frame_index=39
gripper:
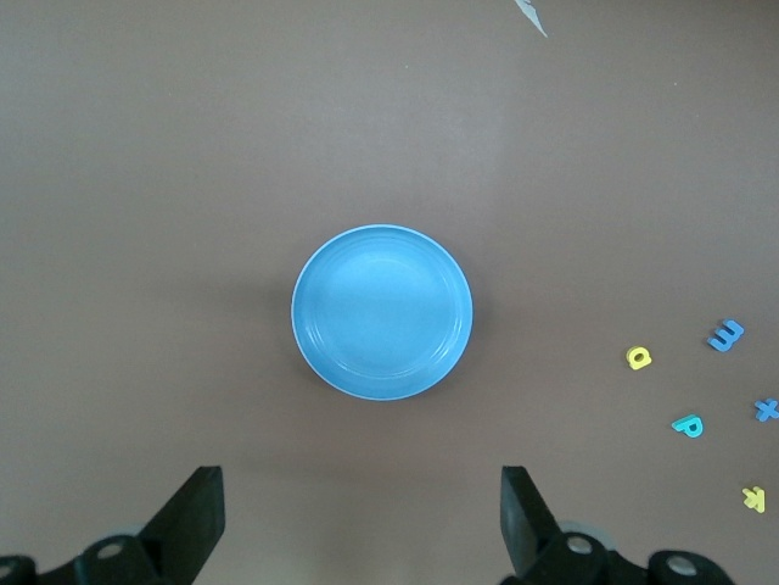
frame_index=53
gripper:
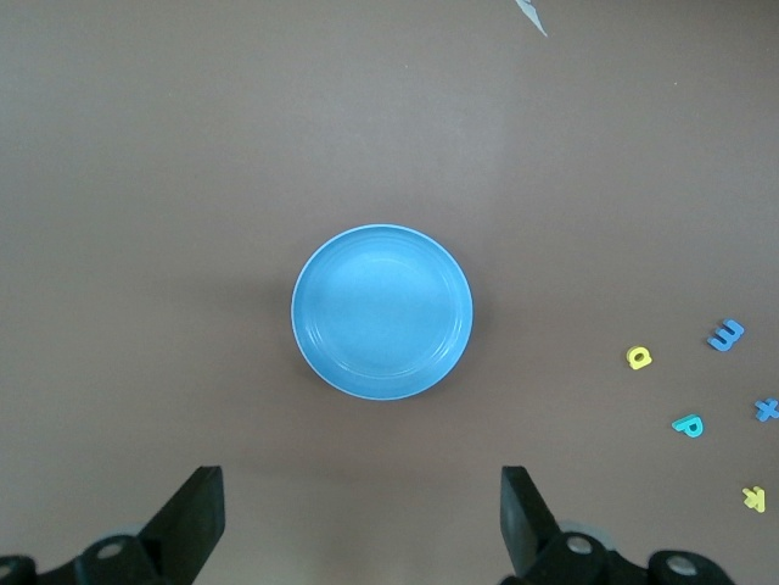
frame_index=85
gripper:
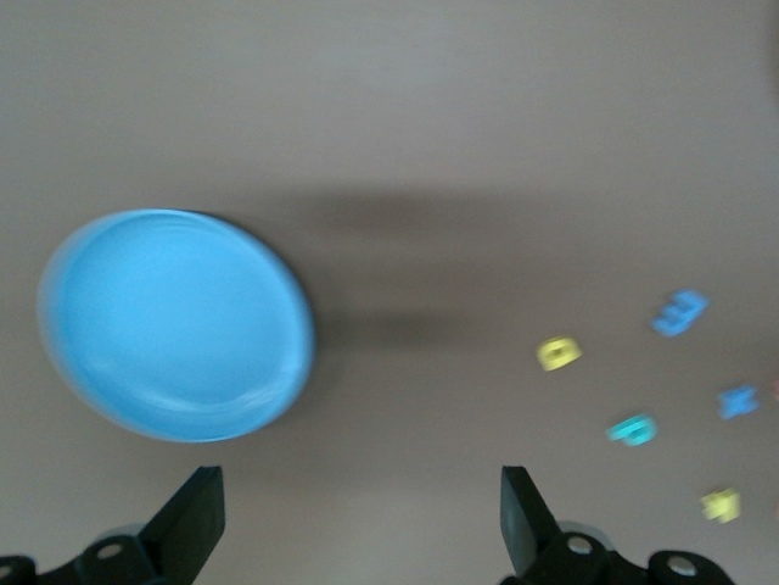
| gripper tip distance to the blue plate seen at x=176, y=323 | 28 cm |
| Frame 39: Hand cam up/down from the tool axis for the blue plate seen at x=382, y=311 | up |
